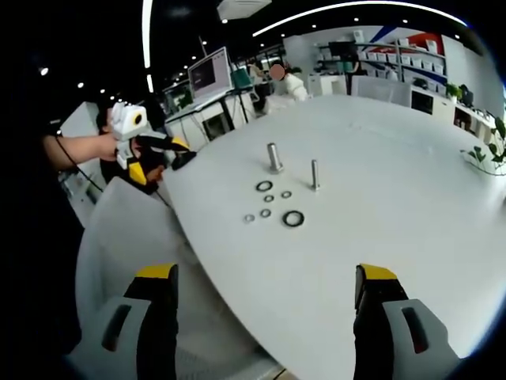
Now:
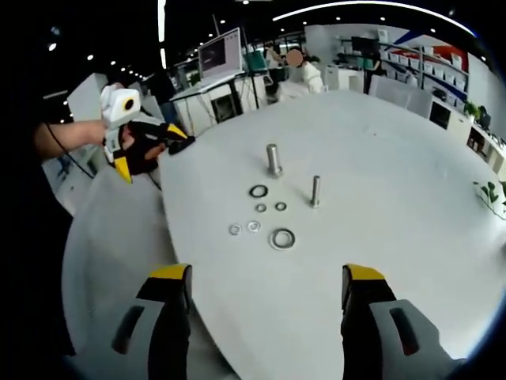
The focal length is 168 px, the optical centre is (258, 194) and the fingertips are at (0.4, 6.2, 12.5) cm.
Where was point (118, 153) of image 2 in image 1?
[132, 160]
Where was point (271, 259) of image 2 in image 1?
[285, 237]
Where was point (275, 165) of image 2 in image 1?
[276, 162]
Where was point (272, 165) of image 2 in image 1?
[273, 162]
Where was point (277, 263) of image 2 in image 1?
[291, 240]
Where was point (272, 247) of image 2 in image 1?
[285, 227]
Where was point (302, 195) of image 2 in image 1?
[304, 182]
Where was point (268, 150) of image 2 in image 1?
[268, 148]
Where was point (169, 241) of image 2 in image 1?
[185, 242]
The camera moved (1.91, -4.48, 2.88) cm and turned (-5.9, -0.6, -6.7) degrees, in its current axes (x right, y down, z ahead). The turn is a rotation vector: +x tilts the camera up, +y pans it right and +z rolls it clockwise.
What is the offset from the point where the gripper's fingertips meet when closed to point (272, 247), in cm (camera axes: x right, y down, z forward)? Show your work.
In image 1: (285, 227)
Lens distortion: small
Without the rotation = (285, 227) rotated by (5.9, 0.6, 6.7) degrees = (283, 212)
Disparity in y = 212 - 247 = -35 px
Pixels from centre = 212 - 194 = 18 px
Depth = (focal length * move down - pixels from centre * move ahead) / disparity = (168 * (-4.48) - 18 * 2.88) / (-35) = (-752.64 - 51.84) / (-35) = -804.48 / (-35) = 23.0 cm
Right of the camera ~ 2.0 cm
Down from the camera ~ 7.5 cm
From the fingertips = (right, down, depth) - fingertips = (2.0, 7.5, 23.0) - (0.4, 6.2, 12.5) = (1.6, 1.3, 10.5) cm
If I closed now, would that point be between the fingertips? no
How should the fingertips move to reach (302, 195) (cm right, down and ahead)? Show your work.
In image 1: (304, 182)
Lens distortion: small
Without the rotation = (304, 182) rotated by (5.9, 0.6, 6.7) degrees = (309, 170)
Disparity in y = 170 - 195 = -25 px
Pixels from centre = 170 - 194 = -24 px
Depth = (focal length * move down - pixels from centre * move ahead) / disparity = (168 * (-4.48) - (-24) * 2.88) / (-25) = (-752.64 - (-69.12)) / (-25) = -683.52 / (-25) = 27.3 cm
Right of the camera = (x - centre x) * depth / focal length = (302 - 258) * 27.3 / 168 = 7.2 cm
Down from the camera = (y - centre y) * depth / focal length = (195 - 194) * 27.3 / 168 = 0.2 cm
From the fingertips = (right, down, depth) - fingertips = (7.2, 0.2, 27.3) - (0.4, 6.2, 12.5) = (6.8, -6.0, 14.8) cm
If I closed now, would that point be between the fingertips? no
